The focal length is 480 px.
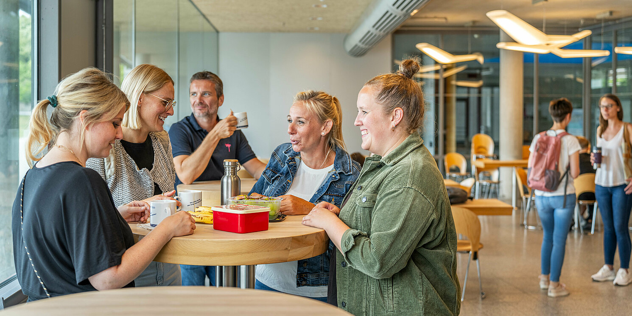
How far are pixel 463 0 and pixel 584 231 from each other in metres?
4.22

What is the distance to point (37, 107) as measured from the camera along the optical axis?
1486 mm

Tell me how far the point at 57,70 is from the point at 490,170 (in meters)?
8.47

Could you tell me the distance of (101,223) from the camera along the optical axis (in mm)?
1312

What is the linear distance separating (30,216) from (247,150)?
2.18 metres

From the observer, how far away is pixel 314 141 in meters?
2.25

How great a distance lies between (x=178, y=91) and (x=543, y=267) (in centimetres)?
503

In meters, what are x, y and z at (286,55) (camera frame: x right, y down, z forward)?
(-0.64, -2.17, 10.16)

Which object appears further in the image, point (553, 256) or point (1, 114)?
point (553, 256)

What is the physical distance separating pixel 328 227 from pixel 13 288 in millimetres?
1791

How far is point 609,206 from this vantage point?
4.45m

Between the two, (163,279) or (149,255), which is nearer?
(149,255)

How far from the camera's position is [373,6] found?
720 centimetres

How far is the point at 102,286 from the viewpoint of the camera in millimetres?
1331

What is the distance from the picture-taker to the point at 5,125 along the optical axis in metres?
2.41

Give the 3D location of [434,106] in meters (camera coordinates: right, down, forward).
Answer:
(2.67, -1.16, 10.71)

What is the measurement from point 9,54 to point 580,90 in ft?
35.2

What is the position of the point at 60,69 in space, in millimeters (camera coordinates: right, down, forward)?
(-1390, -481, 2604)

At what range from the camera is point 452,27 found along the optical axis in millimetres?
10250

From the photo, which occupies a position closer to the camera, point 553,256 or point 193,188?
point 193,188

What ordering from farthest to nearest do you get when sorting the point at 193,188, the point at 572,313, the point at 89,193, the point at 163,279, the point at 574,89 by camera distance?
the point at 574,89 > the point at 572,313 > the point at 193,188 > the point at 163,279 > the point at 89,193

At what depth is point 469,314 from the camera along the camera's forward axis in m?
3.57

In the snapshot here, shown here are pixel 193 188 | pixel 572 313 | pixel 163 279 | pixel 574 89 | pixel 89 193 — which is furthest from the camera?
pixel 574 89
